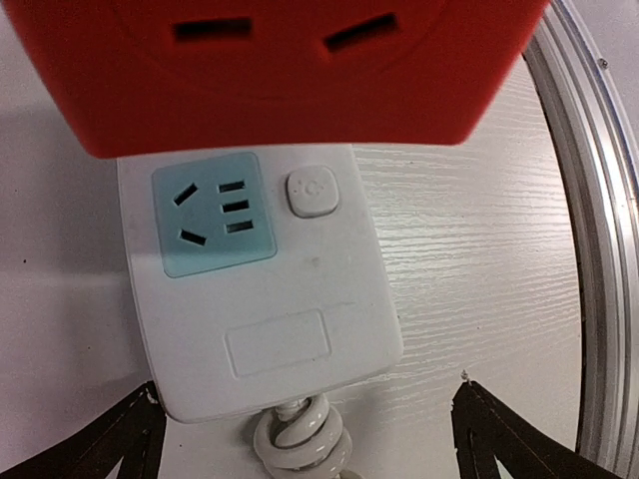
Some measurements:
To point right at the red plug at (290, 70), the image-frame shift for the gripper is up.
In the end effector frame, the vertical misalignment between the approach axis and the power strip at (270, 329) is 2.3 cm up.
You point straight at the free teal socket at (213, 212) after moving 2.8 cm left and 5.3 cm up.
The sideways correction needed to align the end effector with the power strip at (270, 329) is 1.1 cm left.
